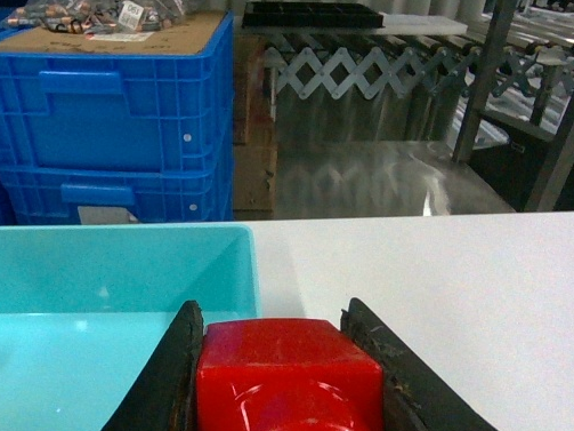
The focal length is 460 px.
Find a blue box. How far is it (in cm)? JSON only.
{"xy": [47, 317], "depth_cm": 45.3}
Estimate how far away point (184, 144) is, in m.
0.61
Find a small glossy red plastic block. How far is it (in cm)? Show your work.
Location: (290, 396)
Edges: (197, 400), (381, 400)
Size in pixels = 381 - 197 = 184 px
True size ≈ 3.0 cm
Depth = focal length * true size / size in pixels = 460 * 3.0 / 184 = 7.5 cm
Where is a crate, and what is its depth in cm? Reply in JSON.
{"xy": [118, 113], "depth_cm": 59.5}
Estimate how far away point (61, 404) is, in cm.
37.1
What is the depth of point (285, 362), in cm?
7.8
